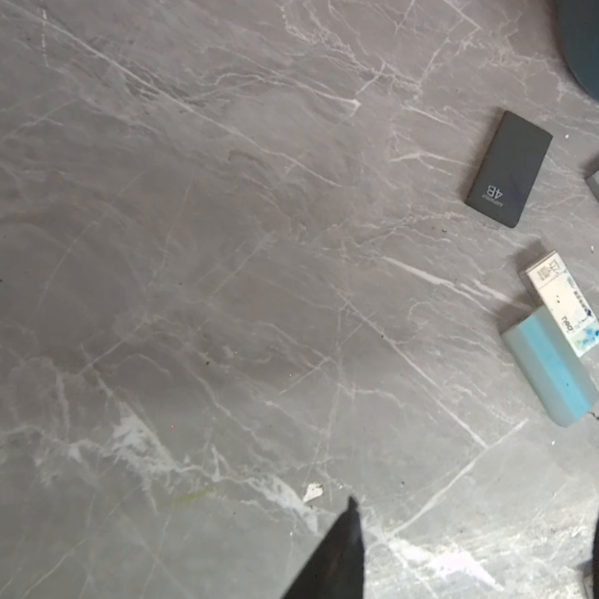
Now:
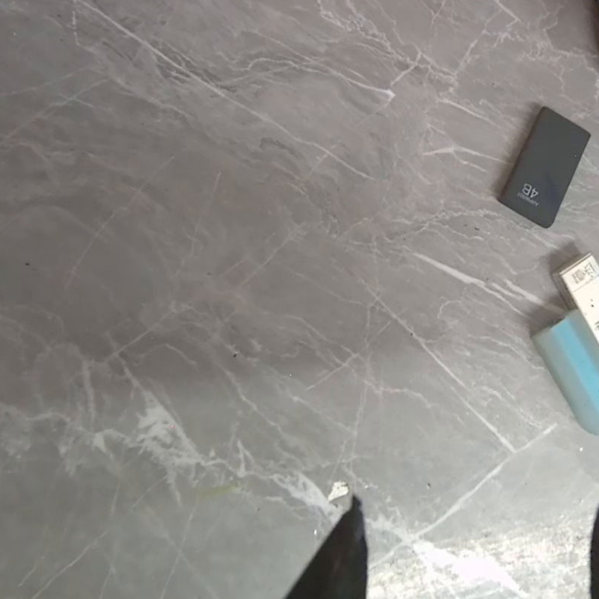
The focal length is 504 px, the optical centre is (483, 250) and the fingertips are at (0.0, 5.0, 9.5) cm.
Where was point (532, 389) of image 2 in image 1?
[503, 386]
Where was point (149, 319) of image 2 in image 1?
[122, 330]
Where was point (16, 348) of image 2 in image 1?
out of view
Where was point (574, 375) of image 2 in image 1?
[542, 369]
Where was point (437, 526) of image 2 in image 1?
[412, 523]
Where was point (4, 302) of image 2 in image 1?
out of view
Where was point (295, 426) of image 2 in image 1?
[269, 430]
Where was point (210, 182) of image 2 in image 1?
[180, 194]
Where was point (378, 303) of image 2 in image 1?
[349, 307]
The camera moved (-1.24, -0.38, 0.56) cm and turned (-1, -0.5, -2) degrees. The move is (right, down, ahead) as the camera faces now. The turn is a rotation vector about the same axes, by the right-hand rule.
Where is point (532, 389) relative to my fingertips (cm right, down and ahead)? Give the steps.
Match in image 1: (503, 386)
Lens distortion: small
Corrected for the turn = (503, 386) rotated by (1, 0.5, 2) degrees = (503, 377)
Disparity in x = 503 - 532 = -29 px
Pixels from centre = 503 - 483 = 20 px
Depth = (focal length · move right - pixels from centre · move ahead) / disparity = (504 · (-1.24) - 20 · 0.56) / (-29) = (-624.96 - 11.2) / (-29) = -636.16 / (-29) = 21.9 cm
Right of the camera ≈ 2.2 cm
Down from the camera ≈ 5.7 cm
Offset = (right, down, depth) - fingertips = (2.2, 5.7, 21.9) - (0.0, 5.0, 9.5) = (2.2, 0.7, 12.4) cm
Between the fingers? no
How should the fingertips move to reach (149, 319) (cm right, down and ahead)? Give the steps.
Match in image 1: (122, 330)
Lens distortion: small
Corrected for the turn = (122, 330) rotated by (1, 0.5, 2) degrees = (127, 308)
Disparity in x = 127 - 149 = -22 px
Pixels from centre = 127 - 483 = -356 px
Depth = (focal length · move right - pixels from centre · move ahead) / disparity = (504 · (-1.24) - (-356) · 0.56) / (-22) = (-624.96 - (-199.36)) / (-22) = -425.6 / (-22) = 19.3 cm
Right of the camera ≈ -12.8 cm
Down from the camera ≈ 2.5 cm
Offset = (right, down, depth) - fingertips = (-12.8, 2.5, 19.3) - (0.0, 5.0, 9.5) = (-12.8, -2.5, 9.8) cm
Between the fingers? no
